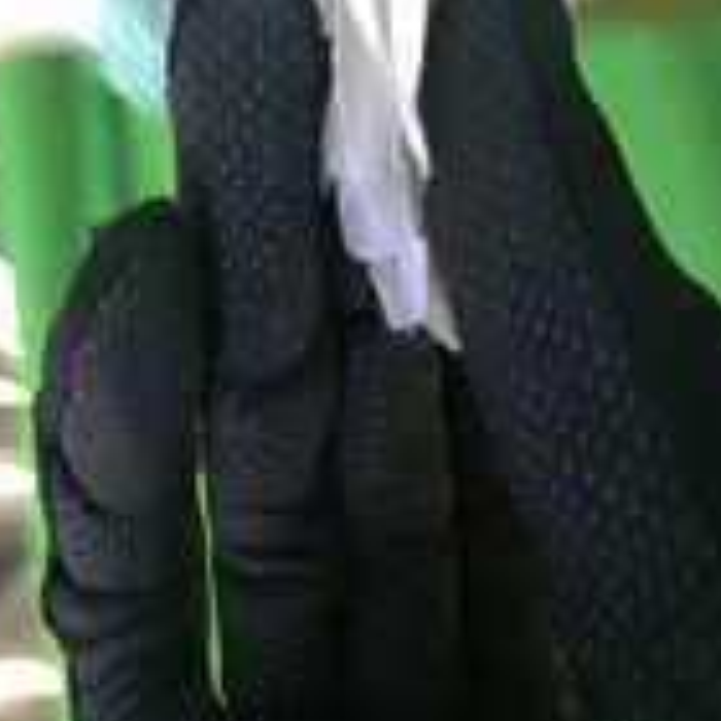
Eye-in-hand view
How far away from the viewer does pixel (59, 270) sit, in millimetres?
1210 mm
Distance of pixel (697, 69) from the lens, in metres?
1.141 m
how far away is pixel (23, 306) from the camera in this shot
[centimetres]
121.0 cm
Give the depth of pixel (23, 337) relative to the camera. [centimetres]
121.6 cm
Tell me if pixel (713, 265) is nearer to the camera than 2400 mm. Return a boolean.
true
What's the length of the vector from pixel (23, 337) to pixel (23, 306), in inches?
1.5 in
